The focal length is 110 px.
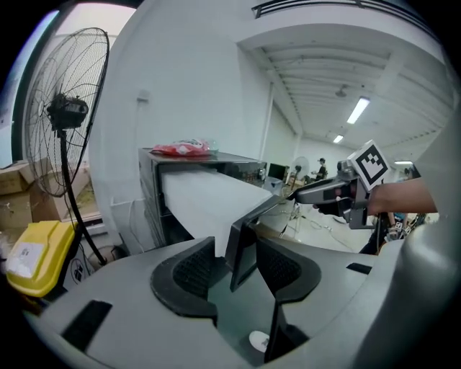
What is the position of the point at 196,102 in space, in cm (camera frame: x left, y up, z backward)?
(35.6, 78.9, -87.5)

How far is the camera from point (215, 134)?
3.911 feet

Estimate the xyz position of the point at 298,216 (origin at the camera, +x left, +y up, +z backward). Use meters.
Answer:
(-1.543, -0.766, -2.275)

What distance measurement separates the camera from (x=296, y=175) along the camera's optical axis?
3.60 metres

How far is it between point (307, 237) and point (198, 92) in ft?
8.51

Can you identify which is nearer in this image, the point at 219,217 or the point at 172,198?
the point at 219,217

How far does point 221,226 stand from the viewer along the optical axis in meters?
0.11

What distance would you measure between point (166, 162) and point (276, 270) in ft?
0.89

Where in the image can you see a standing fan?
[64, 111]

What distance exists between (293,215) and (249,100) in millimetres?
2350

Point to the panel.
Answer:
[243, 245]

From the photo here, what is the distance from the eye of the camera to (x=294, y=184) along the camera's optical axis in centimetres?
377.2

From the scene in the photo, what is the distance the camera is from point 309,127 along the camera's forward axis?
3.71 metres

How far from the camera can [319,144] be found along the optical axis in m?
4.15

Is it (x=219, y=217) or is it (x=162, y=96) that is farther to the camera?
(x=162, y=96)

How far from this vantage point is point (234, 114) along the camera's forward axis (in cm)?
129.6

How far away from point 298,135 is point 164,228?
599.0 centimetres

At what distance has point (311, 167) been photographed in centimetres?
449.9

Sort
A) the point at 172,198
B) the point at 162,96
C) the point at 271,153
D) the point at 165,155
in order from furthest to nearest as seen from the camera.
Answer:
the point at 271,153, the point at 162,96, the point at 165,155, the point at 172,198
